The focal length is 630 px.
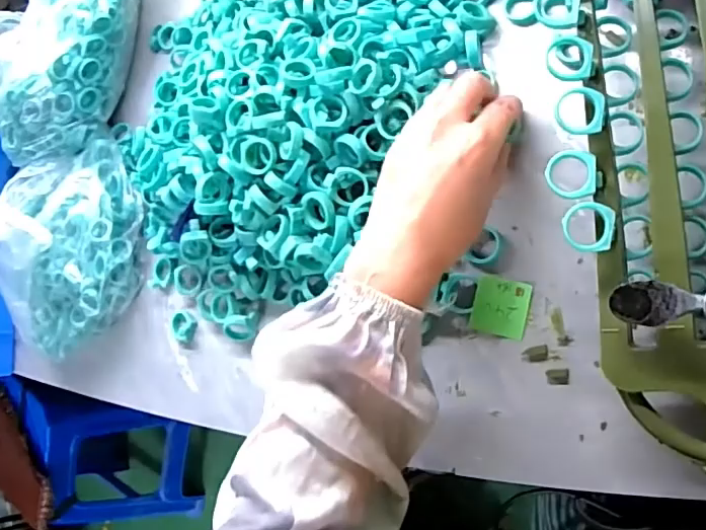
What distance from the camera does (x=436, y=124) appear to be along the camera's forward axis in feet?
1.190

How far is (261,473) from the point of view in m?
0.341

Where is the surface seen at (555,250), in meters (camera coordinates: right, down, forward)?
(0.136, -0.010, 0.405)

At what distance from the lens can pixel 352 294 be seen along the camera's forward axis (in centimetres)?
35.0

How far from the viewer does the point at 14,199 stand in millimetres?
599

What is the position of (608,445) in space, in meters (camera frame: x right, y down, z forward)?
(0.164, 0.120, 0.374)

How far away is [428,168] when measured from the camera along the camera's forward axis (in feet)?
1.163

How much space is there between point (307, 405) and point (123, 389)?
37.1 centimetres

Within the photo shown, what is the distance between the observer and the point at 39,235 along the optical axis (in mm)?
592

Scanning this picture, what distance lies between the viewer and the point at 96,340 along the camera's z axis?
0.668 m

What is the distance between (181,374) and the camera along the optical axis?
58.4cm

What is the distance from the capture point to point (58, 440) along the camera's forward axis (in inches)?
47.60

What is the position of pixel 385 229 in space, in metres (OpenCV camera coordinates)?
(0.019, -0.020, 0.363)
